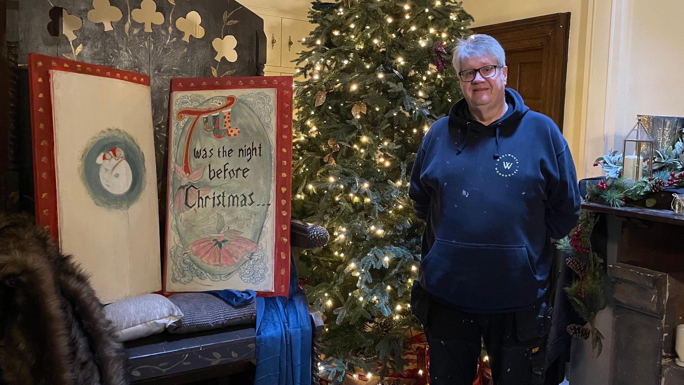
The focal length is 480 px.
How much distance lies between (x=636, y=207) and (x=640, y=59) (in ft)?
3.25

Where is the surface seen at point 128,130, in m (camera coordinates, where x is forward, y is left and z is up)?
(1.70, 0.76, 0.22)

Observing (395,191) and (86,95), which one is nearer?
(86,95)

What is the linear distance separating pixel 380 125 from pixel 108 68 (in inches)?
45.5

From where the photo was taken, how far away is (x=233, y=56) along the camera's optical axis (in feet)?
6.89

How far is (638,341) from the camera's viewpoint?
6.35 feet

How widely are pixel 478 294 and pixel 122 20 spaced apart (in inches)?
64.2

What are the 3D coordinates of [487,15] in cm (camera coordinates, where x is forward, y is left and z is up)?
(344, -105, 128)

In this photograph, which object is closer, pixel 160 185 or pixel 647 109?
pixel 160 185

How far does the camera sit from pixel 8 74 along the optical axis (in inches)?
63.3

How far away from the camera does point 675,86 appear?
229cm

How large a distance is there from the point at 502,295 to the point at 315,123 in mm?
1332

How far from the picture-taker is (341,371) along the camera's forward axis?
7.30ft

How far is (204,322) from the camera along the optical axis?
1.55m

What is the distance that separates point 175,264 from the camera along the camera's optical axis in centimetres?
179

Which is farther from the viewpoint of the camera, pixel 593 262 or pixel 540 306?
pixel 593 262

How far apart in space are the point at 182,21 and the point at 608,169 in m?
2.10

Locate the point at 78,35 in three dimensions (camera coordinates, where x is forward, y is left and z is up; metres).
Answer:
(1.74, 0.96, 0.57)

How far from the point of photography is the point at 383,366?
2320mm

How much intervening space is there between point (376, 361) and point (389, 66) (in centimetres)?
143

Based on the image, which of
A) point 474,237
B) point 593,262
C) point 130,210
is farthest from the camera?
point 593,262

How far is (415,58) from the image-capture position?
7.39 ft

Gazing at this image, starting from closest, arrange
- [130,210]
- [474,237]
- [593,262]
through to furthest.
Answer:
[474,237] → [130,210] → [593,262]
